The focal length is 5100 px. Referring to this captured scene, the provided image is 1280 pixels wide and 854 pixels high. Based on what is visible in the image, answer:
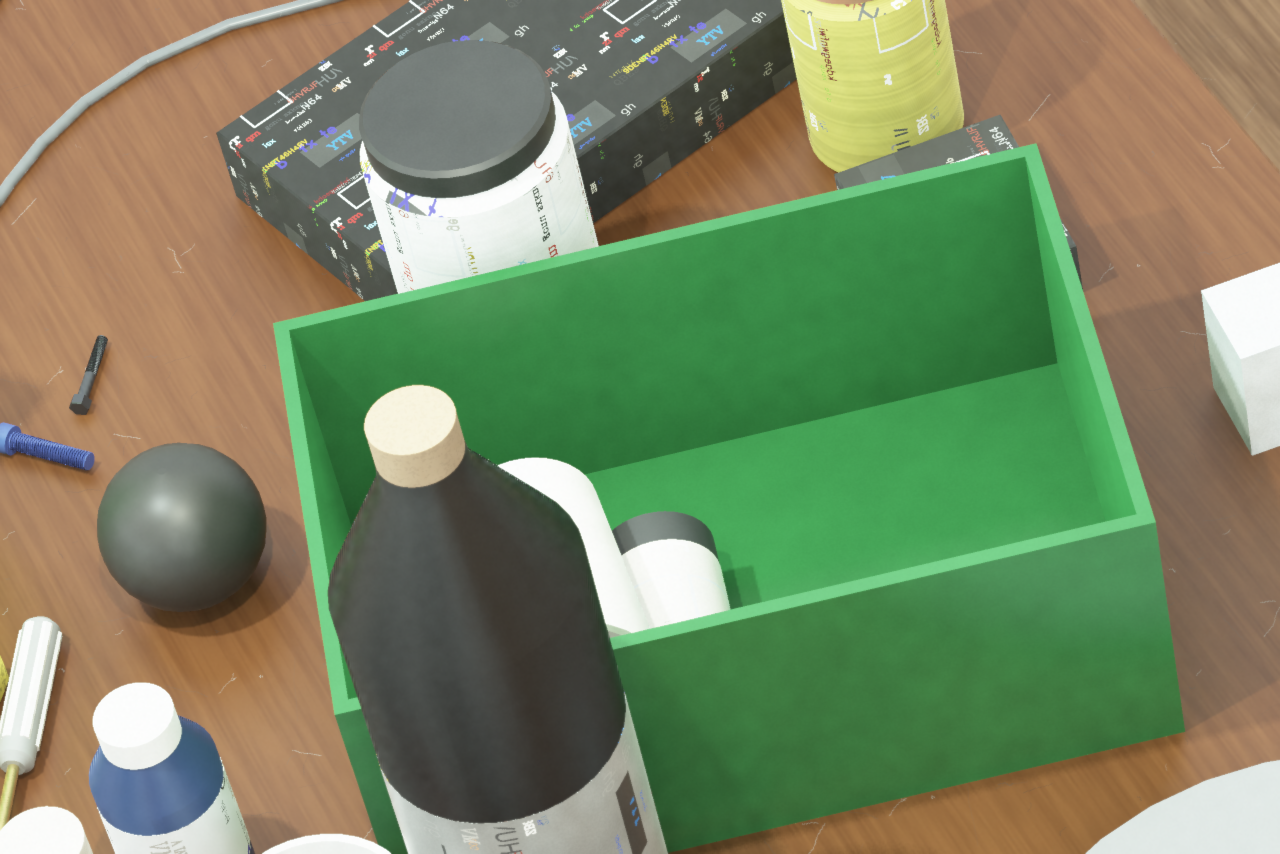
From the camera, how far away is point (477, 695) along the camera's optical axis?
66.03 inches

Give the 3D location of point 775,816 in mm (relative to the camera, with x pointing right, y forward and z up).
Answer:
(50, 1898, -145)

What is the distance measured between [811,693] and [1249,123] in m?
1.561

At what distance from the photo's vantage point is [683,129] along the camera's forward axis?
7.013 feet

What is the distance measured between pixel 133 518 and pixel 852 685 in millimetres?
308

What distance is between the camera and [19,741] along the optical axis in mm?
1973

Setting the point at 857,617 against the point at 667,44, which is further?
the point at 667,44

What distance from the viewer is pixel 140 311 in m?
2.142

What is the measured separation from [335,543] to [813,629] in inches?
8.22

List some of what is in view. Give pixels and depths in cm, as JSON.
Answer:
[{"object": "bottle", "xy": [483, 653], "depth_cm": 166.8}]

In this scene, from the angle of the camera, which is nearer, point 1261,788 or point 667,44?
point 1261,788

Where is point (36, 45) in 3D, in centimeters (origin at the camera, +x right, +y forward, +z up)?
(-26.8, 226.6, 16.9)

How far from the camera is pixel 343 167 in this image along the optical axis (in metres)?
2.122

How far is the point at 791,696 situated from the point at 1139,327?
0.277 metres

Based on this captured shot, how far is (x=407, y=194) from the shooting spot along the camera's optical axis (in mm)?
1963

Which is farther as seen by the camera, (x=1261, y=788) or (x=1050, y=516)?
(x=1050, y=516)

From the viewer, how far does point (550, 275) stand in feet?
6.402

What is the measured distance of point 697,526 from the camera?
1.955 m
